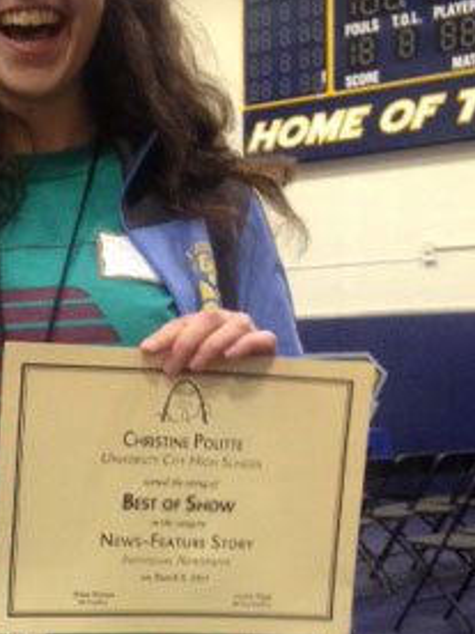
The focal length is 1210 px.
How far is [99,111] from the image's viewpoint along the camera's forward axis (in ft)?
3.91

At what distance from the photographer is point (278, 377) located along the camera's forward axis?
995mm

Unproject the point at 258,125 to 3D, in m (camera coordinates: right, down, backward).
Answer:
(0.19, -1.78, -11.63)

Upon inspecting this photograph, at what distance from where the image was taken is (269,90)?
11548 mm

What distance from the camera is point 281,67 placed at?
11.5 meters

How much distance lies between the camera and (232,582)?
0.98 m

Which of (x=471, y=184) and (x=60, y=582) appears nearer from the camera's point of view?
(x=60, y=582)

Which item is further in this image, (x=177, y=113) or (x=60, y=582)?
(x=177, y=113)

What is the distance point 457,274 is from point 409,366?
3.08 ft

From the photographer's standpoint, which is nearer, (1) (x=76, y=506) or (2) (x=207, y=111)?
(1) (x=76, y=506)

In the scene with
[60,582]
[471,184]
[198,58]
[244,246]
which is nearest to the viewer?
[60,582]

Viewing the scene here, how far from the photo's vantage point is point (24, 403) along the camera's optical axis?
37.9 inches

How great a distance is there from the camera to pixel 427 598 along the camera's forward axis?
685 cm

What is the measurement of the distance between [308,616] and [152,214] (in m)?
0.39

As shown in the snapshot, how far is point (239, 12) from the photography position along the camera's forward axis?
1176 cm

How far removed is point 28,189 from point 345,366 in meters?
0.35

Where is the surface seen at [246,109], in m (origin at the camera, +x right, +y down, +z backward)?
(0.08, -1.95, -11.74)

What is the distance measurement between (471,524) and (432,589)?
2230 millimetres

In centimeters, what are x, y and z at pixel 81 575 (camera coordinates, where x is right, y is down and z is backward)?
(-13, 21, -97)

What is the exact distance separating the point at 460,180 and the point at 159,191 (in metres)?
9.99

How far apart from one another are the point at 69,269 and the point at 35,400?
0.15 meters

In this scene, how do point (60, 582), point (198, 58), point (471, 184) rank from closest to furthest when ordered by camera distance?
point (60, 582) → point (198, 58) → point (471, 184)

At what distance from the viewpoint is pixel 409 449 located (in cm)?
1141
